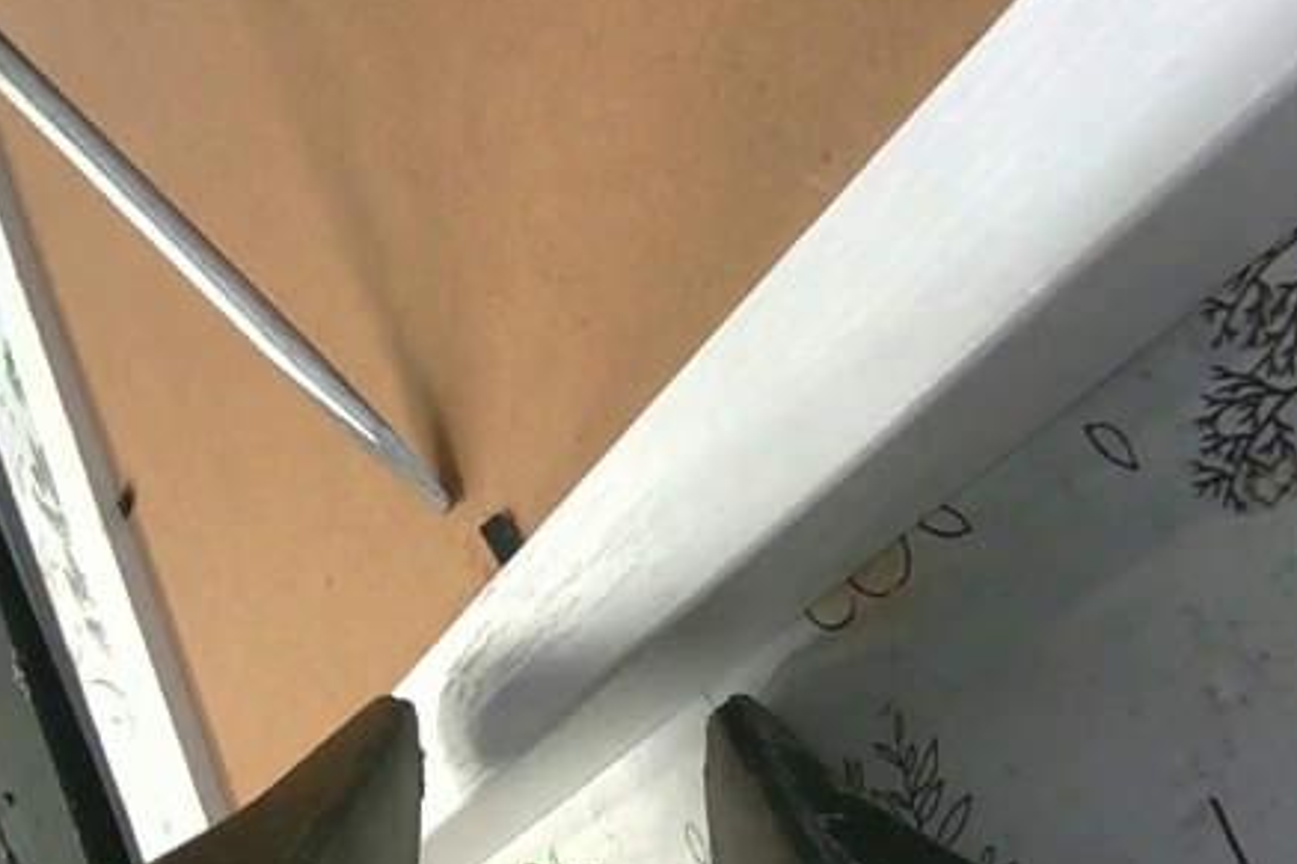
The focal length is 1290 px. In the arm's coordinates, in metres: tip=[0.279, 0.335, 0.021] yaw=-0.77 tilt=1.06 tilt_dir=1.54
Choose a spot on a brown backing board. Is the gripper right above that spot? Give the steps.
Brown backing board: at (500, 75)
Where the gripper would land: (563, 721)
Gap right in the picture ≈ -0.006 m
Gap up in the picture ≈ 0.072 m
Picture right, in the arm's axes = (cos(yaw), sin(yaw)) = (cos(-0.77), sin(-0.77)) = (0.718, -0.696)
Picture up, in the arm's axes = (-sin(yaw), cos(yaw)) = (0.696, 0.718)
Move = gap right × picture right + gap up × picture up = -0.006 × (0.718, -0.696) + 0.072 × (0.696, 0.718) = (0.046, 0.056) m
Goal = tip + move = (0.279, 0.335) + (0.046, 0.056) = (0.325, 0.391) m
Length of the move = √(0.046² + 0.056²) = 0.072 m
Lined up (within 0.02 m)? 0.072 ≥ 0.02, so no
